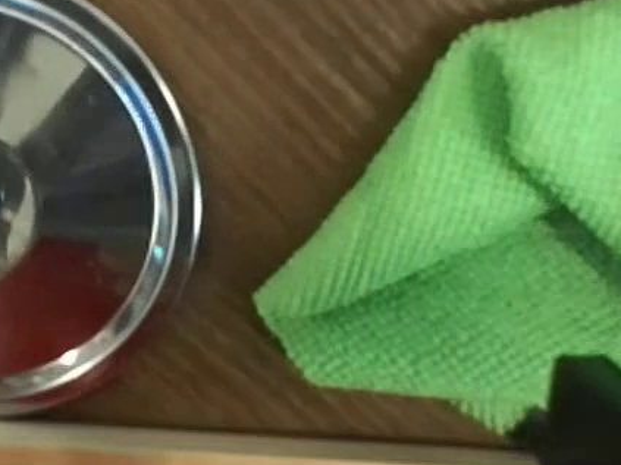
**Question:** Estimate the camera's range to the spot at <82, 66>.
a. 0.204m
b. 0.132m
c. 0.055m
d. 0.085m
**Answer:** a

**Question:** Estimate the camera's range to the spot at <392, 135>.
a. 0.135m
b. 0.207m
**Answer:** b

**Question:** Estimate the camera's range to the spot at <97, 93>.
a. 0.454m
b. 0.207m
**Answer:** b

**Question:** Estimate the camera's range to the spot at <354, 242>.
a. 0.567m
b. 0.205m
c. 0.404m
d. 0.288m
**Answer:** b

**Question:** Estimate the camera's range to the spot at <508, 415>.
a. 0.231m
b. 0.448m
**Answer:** a

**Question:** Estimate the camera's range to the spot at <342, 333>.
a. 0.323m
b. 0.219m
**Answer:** b

